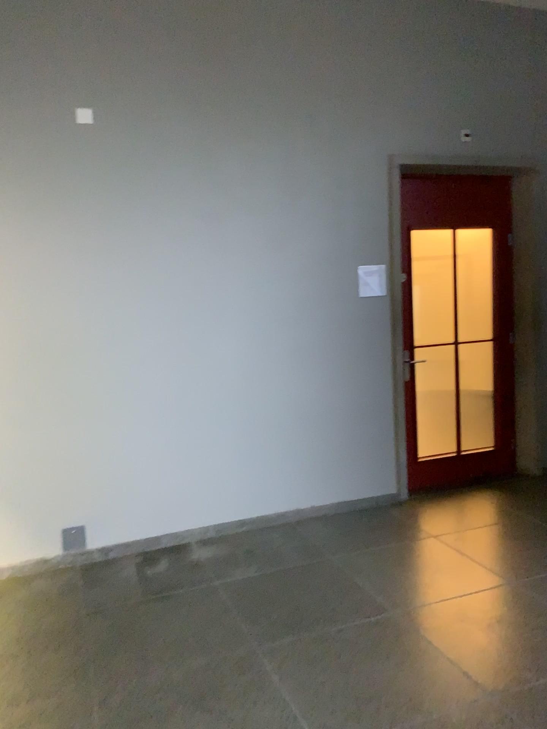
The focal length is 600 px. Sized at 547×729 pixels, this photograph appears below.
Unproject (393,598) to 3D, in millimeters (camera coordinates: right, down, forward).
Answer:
(595, 1190, 2965)

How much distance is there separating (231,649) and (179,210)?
2476mm

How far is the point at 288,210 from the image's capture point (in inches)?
156

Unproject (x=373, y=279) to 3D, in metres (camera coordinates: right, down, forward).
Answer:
(0.71, -0.54, 4.23)

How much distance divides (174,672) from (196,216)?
99.7 inches

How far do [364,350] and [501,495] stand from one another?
1.46m

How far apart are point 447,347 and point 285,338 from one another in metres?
1.44

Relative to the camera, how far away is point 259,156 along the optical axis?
12.7 ft

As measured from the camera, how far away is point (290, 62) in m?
3.91

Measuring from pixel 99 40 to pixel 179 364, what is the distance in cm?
195

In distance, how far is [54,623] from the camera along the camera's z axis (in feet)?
9.44

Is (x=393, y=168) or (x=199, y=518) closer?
(x=199, y=518)

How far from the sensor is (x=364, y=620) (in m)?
2.78

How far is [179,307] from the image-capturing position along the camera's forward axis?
3773 mm

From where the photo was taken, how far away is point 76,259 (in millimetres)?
3533

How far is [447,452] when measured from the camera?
4.80 metres

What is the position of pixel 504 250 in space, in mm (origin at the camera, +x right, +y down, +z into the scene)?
(1813, -828, 4707)

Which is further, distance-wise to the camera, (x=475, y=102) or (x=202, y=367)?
(x=475, y=102)

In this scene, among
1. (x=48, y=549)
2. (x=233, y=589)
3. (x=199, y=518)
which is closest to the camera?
(x=233, y=589)

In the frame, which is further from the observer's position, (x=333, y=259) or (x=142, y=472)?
(x=333, y=259)

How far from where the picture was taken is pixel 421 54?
4234 mm

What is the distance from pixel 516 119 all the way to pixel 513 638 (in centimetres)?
365

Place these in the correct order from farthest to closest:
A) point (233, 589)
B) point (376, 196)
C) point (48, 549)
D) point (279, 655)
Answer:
point (376, 196) > point (48, 549) > point (233, 589) > point (279, 655)
